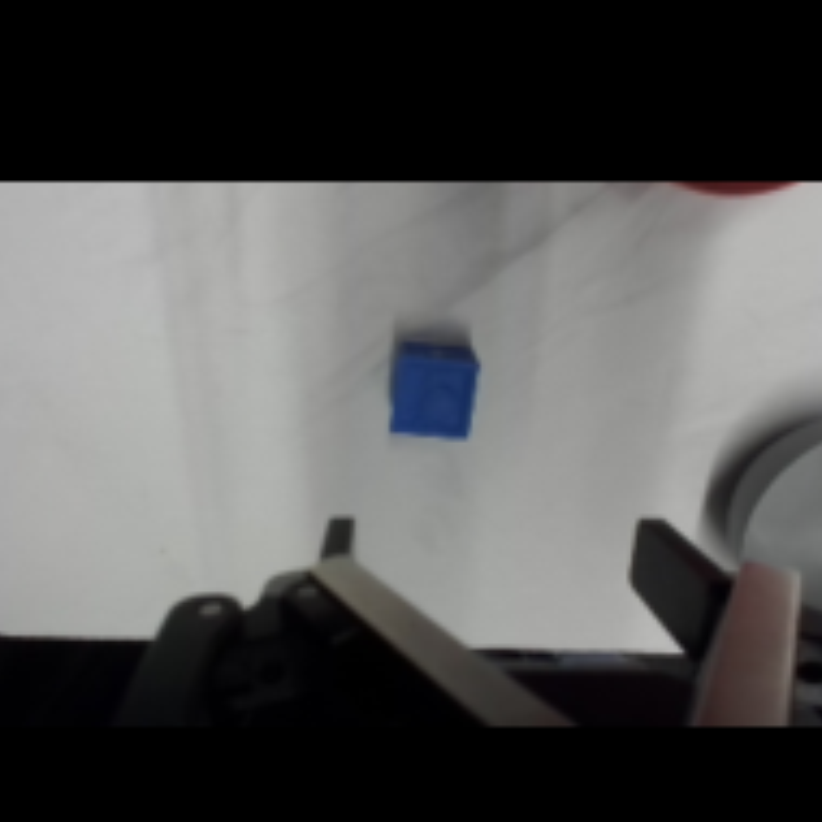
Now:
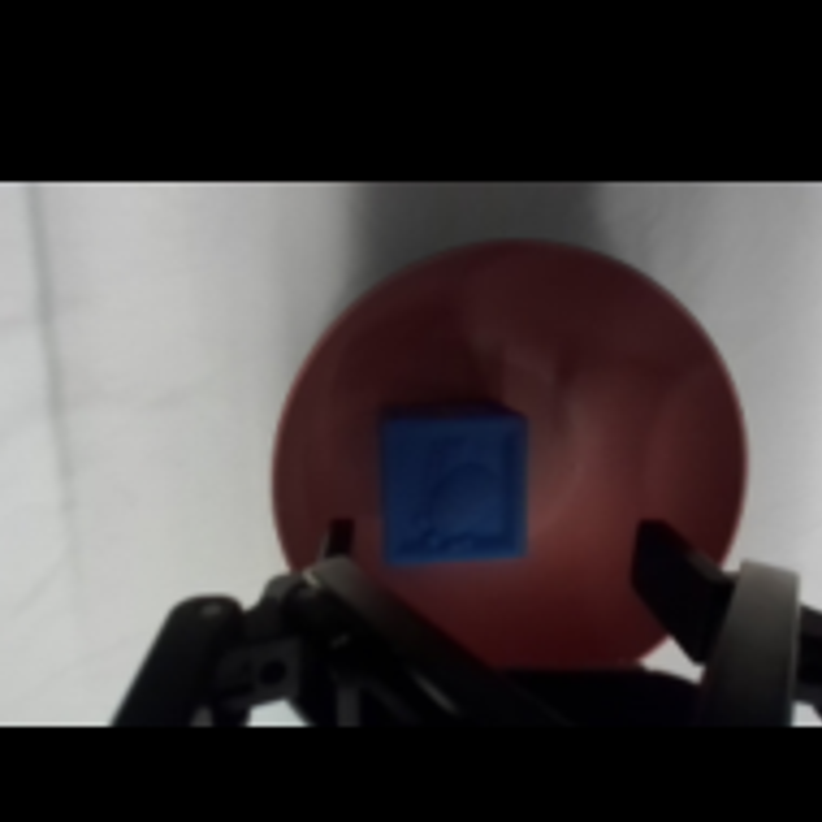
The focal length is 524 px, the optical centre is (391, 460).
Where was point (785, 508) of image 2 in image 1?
out of view
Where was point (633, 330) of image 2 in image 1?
out of view
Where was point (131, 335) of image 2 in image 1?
out of view
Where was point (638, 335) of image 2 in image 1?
out of view
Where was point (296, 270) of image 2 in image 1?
out of view
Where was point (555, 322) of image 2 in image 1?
out of view
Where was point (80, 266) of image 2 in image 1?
out of view
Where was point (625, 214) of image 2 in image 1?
out of view
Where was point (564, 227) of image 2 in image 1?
out of view
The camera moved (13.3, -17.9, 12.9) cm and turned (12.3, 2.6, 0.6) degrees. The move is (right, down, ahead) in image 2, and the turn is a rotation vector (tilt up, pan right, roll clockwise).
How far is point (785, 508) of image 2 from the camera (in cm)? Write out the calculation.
Match in image 1: out of view, so can't triangulate
Depth ≈ 25.8 cm
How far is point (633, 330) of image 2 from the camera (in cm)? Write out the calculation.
Match in image 1: out of view, so can't triangulate
Depth ≈ 21.4 cm
